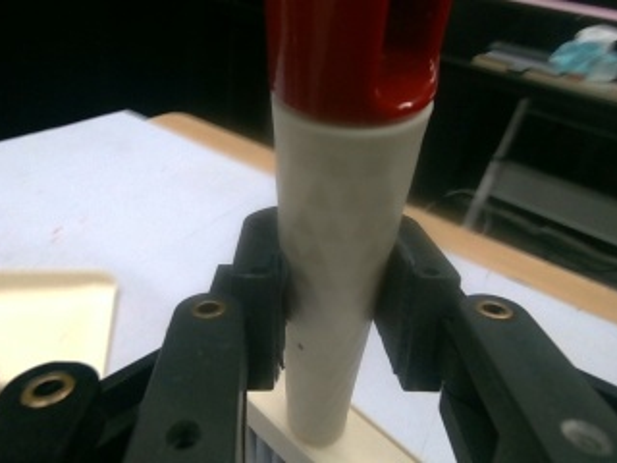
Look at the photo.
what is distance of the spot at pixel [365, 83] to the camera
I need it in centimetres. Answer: 5.7
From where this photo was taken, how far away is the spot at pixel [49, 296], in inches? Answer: 11.2
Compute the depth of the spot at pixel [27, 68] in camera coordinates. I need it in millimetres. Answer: 985
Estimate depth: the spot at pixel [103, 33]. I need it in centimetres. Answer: 113.4
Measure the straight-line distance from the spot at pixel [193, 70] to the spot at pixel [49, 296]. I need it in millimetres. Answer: 1303
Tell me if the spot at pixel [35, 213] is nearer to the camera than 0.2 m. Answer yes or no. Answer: no
